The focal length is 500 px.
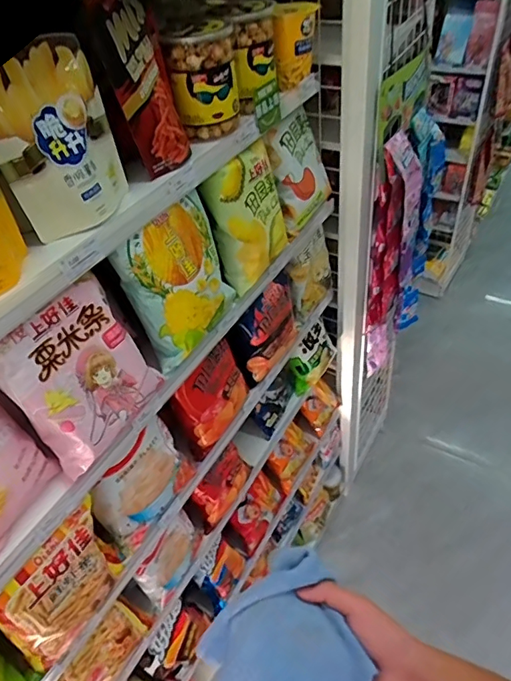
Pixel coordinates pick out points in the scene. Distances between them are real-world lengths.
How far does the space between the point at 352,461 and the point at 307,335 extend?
736mm

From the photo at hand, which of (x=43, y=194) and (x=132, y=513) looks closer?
(x=43, y=194)

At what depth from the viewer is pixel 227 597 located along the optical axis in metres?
1.014

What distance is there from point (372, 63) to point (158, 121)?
41.9cm

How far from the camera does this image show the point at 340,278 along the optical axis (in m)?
1.144

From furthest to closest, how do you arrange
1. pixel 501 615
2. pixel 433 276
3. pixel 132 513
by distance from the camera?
pixel 433 276
pixel 501 615
pixel 132 513

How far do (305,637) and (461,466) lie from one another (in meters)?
1.646

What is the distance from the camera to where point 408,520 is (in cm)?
170.9

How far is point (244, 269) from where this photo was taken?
0.761 m

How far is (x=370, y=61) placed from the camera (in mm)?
799

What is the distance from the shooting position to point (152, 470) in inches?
28.34

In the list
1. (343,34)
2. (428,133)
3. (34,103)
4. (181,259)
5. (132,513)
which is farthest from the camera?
(428,133)

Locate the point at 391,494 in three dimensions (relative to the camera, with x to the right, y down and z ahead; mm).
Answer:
(484, 546, 1774)

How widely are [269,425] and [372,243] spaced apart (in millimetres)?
450

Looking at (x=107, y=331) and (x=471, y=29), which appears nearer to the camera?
(x=107, y=331)

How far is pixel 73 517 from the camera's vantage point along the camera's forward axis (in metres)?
0.590

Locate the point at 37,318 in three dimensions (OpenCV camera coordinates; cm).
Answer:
(-22.0, -2.2, 50.4)

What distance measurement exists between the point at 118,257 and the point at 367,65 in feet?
1.740

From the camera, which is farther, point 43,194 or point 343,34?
point 343,34

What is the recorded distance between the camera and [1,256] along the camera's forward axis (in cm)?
46.9

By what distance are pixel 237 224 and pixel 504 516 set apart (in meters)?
1.588

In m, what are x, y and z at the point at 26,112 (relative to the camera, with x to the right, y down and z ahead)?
(-0.217, -0.216, 0.474)

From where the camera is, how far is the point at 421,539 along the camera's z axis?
1660mm
